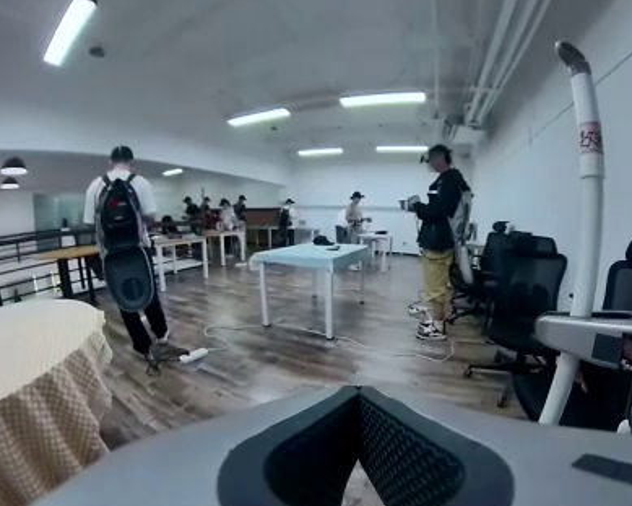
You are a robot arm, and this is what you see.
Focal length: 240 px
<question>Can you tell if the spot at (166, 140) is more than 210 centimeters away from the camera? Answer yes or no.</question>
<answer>yes</answer>
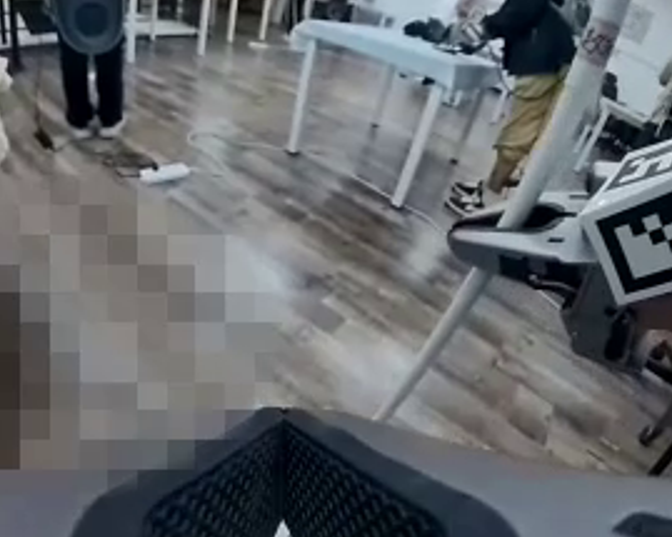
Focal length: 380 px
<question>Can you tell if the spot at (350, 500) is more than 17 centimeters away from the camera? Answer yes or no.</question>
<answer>no</answer>
